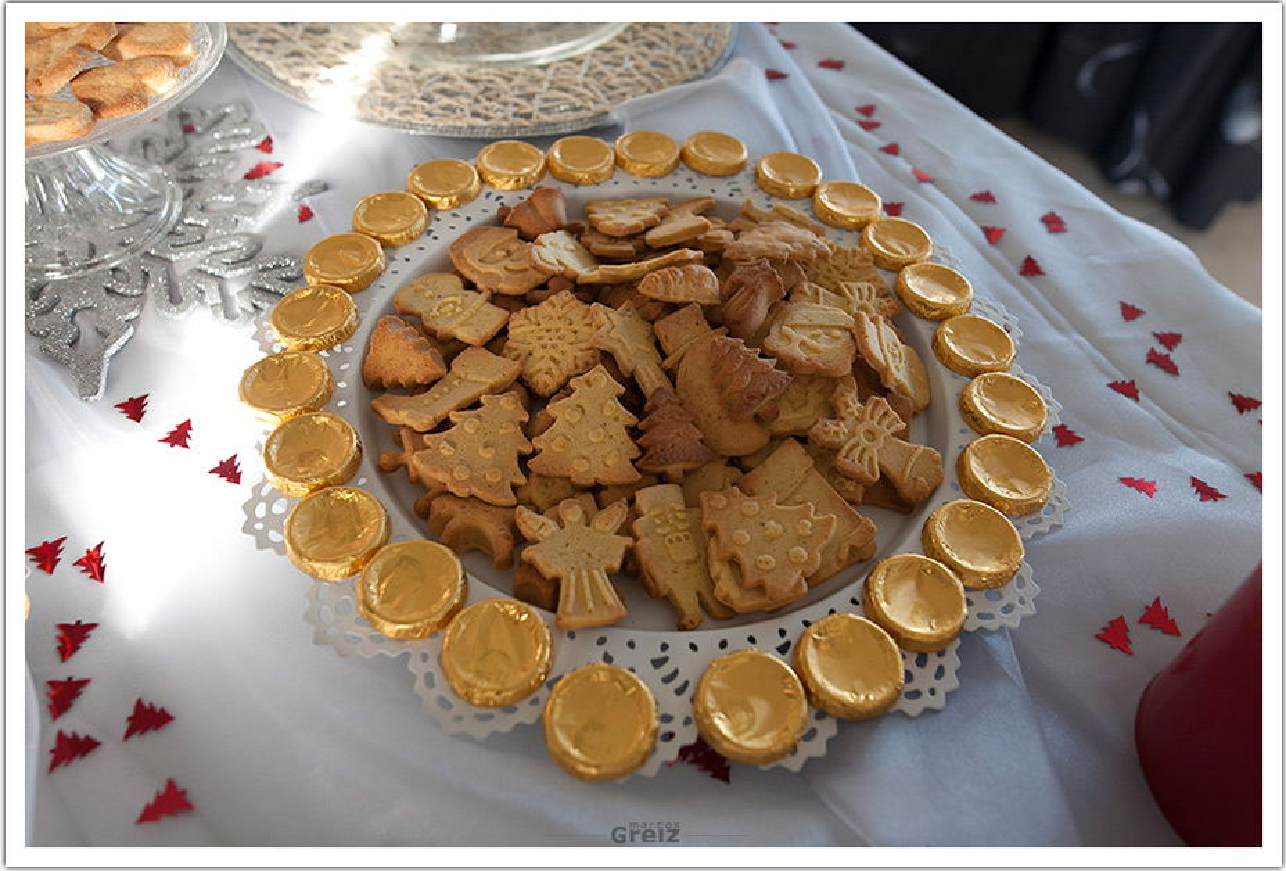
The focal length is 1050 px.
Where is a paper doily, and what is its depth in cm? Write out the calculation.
Pixel: (647, 616)
Opposite edges: (259, 483), (1035, 594)
Apparent size = √((1035 − 259)² + (594 − 483)²) = 784 px
Physical size ≈ 30.2 cm
Depth = focal length × physical size / apparent size = 1050 × 30.2 / 784 = 40.4 cm
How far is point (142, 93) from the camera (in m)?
0.508
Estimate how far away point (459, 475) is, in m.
0.426
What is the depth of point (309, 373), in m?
0.456
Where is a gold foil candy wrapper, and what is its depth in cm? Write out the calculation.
Pixel: (600, 723)
Opposite edges: (577, 778), (624, 669)
Apparent size = √((624 − 577)² + (778 − 669)²) = 119 px
Physical size ≈ 4.2 cm
Depth = focal length × physical size / apparent size = 1050 × 4.2 / 119 = 37.1 cm
